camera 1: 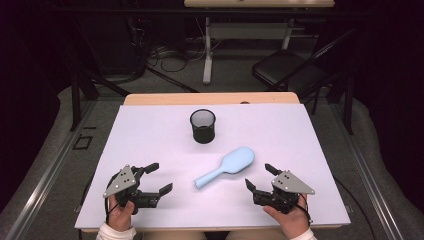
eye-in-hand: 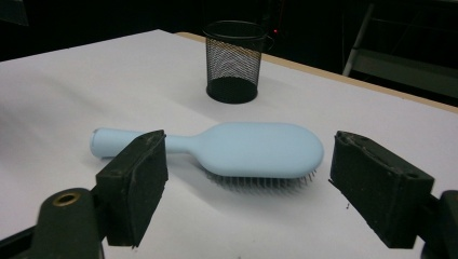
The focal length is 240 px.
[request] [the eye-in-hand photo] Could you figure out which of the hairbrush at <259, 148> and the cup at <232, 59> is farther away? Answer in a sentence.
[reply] The cup lies farther out.
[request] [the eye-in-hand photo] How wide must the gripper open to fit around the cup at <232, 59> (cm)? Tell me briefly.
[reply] 7.4 cm or so.
